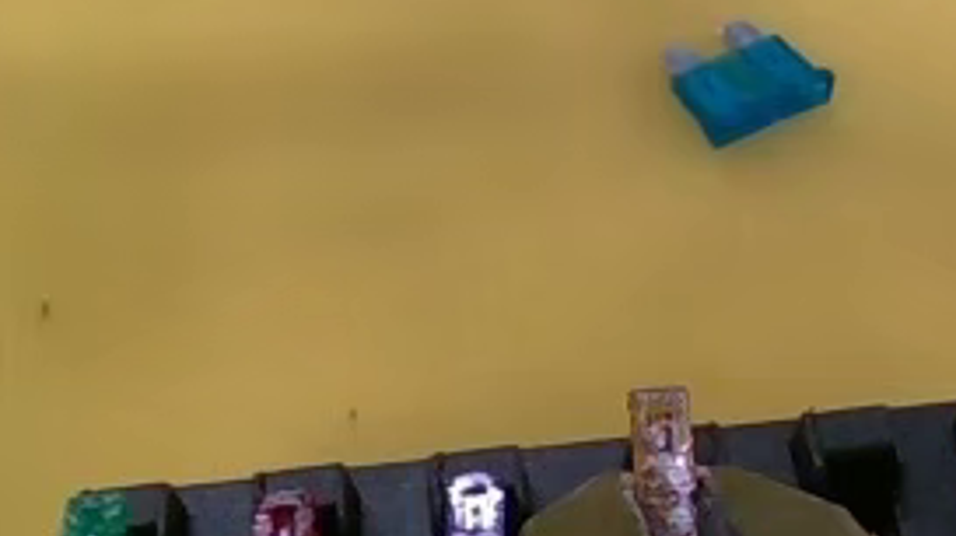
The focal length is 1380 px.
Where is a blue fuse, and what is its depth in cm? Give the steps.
Pixel: (751, 89)
Edge pixels: (682, 104), (801, 52)
Apparent span = √((801 − 682)² + (104 − 52)²) = 130 px
Real span ≈ 1.8 cm
Depth = focal length × real span / apparent span = 1380 × 1.8 / 130 = 19.1 cm
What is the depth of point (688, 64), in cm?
18.4
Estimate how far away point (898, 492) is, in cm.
12.3
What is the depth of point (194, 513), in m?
0.122
